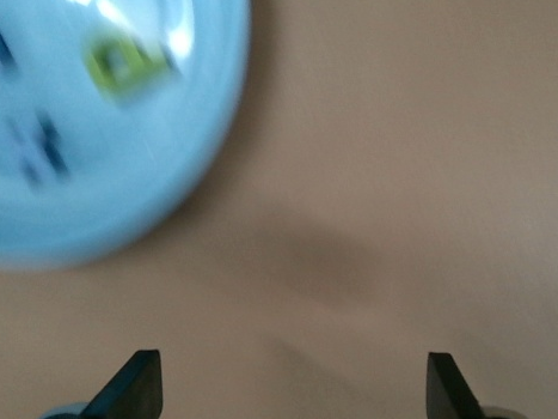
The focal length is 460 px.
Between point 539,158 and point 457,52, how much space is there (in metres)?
0.06

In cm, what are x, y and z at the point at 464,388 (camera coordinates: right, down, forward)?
(5.0, 4.9, 12.2)

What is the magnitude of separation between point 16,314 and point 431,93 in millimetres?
216

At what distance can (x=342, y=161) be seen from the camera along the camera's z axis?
19.9 centimetres

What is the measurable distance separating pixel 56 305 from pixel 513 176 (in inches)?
8.48

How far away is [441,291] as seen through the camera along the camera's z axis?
7.84 inches

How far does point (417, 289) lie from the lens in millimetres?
200

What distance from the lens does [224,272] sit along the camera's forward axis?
0.21m

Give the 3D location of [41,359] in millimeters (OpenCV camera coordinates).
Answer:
(-113, 71, 232)

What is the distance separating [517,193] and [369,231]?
0.215 ft

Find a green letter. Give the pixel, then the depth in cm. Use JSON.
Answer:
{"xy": [122, 66], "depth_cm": 20.1}

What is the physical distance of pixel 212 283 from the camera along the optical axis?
8.42 inches

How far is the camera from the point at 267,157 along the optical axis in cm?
20.3

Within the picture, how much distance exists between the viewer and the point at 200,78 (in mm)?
190

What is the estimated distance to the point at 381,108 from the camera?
0.634 feet

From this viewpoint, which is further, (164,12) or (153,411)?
(164,12)

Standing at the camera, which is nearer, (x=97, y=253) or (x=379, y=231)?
(x=379, y=231)

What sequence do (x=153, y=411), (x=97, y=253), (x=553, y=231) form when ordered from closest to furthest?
1. (x=153, y=411)
2. (x=553, y=231)
3. (x=97, y=253)
